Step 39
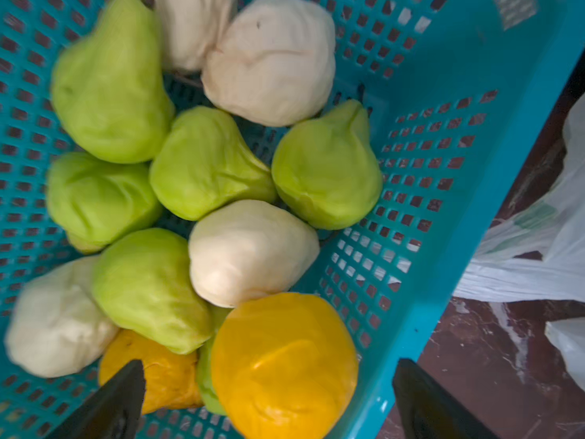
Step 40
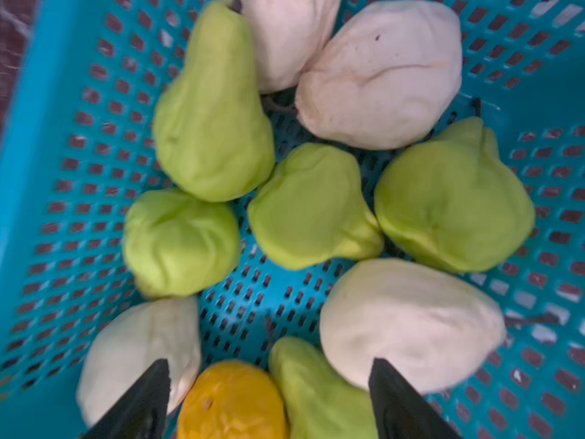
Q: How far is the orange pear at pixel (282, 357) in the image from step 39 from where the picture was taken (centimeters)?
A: 10.7
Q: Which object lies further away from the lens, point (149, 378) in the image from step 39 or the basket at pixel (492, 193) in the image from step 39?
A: point (149, 378) in the image from step 39
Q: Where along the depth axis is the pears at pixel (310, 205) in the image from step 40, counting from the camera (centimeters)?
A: 14.4
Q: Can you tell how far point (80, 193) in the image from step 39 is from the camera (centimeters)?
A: 15.6
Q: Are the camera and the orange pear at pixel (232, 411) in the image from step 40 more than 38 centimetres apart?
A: No
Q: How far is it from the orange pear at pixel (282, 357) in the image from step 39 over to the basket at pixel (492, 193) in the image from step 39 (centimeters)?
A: 10.7
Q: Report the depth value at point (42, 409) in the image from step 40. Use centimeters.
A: 14.6
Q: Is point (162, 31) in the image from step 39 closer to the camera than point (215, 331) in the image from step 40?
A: Yes
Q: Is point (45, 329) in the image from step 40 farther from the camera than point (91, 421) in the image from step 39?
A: Yes
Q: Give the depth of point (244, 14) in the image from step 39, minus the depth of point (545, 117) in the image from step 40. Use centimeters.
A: -2.7
